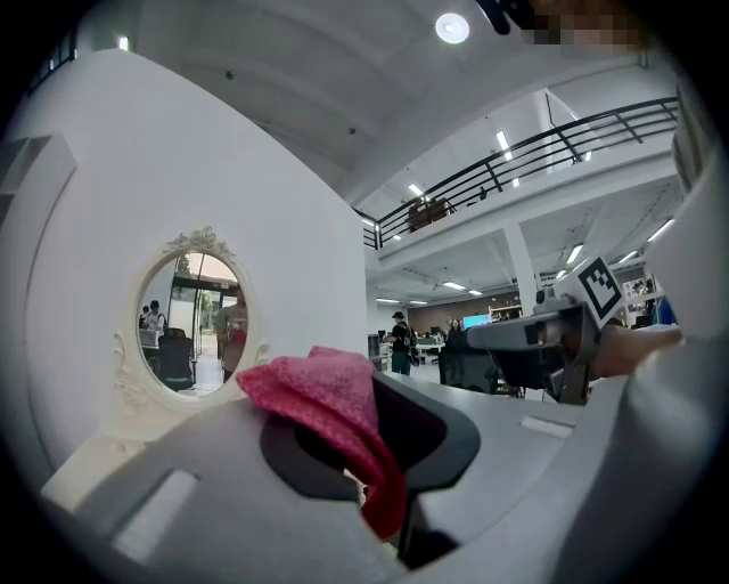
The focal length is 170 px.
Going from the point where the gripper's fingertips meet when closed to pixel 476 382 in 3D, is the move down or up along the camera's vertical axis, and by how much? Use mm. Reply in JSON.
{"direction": "down", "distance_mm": 672}

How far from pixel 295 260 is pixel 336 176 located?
17.063 feet

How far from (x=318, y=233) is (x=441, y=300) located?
5.669 metres

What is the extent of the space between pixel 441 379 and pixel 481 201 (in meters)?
2.450

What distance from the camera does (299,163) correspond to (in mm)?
1010

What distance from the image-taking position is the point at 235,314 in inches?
25.43

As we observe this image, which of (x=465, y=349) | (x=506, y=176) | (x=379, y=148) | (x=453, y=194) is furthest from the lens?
(x=379, y=148)

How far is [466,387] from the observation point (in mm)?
1110

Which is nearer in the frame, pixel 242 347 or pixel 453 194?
pixel 242 347

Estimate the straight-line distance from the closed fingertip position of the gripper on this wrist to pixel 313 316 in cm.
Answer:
83.7

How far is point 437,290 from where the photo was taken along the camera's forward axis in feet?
17.204

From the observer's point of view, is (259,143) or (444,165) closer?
(259,143)

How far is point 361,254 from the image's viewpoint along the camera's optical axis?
1238 millimetres

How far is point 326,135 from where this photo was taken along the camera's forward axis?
3526mm

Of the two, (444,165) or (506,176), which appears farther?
(444,165)

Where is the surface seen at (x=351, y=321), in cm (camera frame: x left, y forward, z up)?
(7.8, 105.5, -21.3)

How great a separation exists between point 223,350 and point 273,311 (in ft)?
0.929

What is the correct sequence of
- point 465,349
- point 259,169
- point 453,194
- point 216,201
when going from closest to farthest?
point 216,201
point 259,169
point 465,349
point 453,194

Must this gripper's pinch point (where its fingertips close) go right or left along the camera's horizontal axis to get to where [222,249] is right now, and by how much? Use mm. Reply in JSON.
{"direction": "left", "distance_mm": 617}

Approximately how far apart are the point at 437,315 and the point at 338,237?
5.626 meters

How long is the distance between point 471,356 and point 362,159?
17.280 ft

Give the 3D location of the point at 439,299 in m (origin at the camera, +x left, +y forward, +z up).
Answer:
(-2.649, 5.735, -0.439)

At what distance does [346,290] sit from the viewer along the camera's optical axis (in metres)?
1.079

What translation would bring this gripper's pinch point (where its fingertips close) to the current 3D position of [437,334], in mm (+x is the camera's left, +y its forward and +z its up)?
(-2509, 5331, -1573)

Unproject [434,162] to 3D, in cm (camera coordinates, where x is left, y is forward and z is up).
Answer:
(-196.7, 395.7, 346.5)

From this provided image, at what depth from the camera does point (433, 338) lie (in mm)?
5499

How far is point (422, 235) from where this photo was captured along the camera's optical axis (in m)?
2.923
